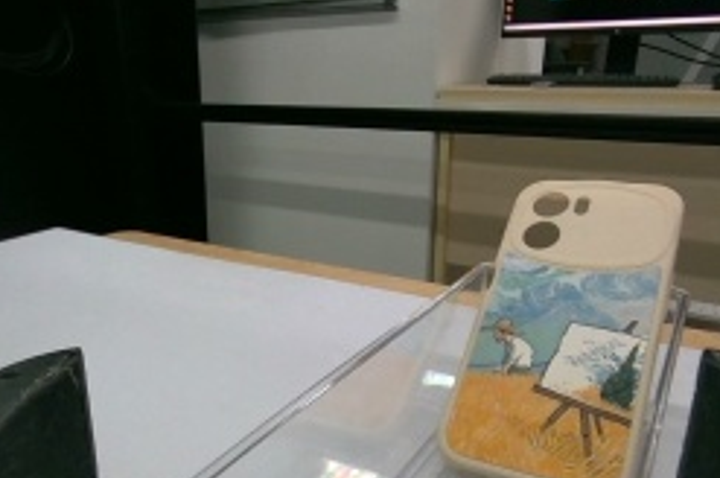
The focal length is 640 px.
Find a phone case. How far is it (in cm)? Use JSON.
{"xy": [540, 426], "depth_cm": 26.7}
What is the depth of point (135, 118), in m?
1.570
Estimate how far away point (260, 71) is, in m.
1.683
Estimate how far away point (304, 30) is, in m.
1.576
